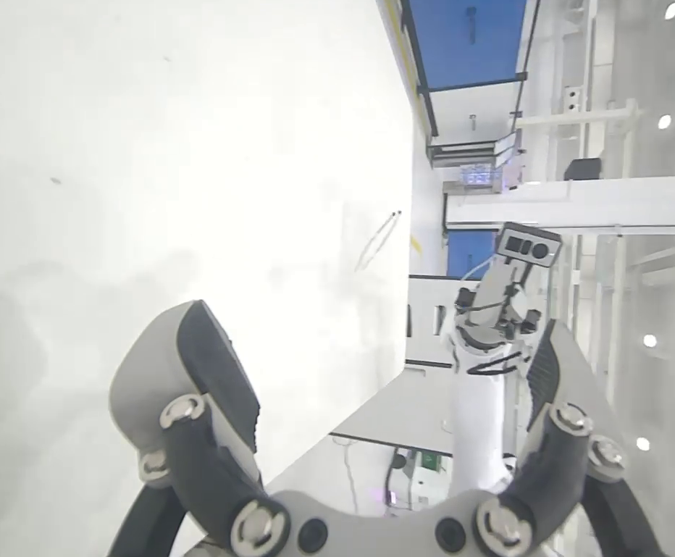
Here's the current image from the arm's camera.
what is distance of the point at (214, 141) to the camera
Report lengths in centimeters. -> 21.1 centimetres
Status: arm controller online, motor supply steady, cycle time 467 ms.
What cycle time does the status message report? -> 467 ms
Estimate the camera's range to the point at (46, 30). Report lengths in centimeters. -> 13.0 centimetres
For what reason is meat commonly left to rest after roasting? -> Resting allows the juices to redistribute, so that the meat remains moist when it is carved.
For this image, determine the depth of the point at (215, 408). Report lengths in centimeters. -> 8.5 centimetres
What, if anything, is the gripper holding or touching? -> The gripper does not appear to be holding anything, as its fingers are open and the space between them is empty.
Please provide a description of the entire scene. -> The view is turned sideways and shows a bright indoor workspace with a large, plain white surface filling the left side. Two grey and black gripper fingers reach in from the bottom edge, and a white robotic arm with a camera-like device at its end stands to the right. Blue panels, white structures and ceiling lights appear in the background.
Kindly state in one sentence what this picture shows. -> The picture shows an open two-fingered robotic gripper in front of a broad white surface, with another robotic arm visible in a bright indoor space.
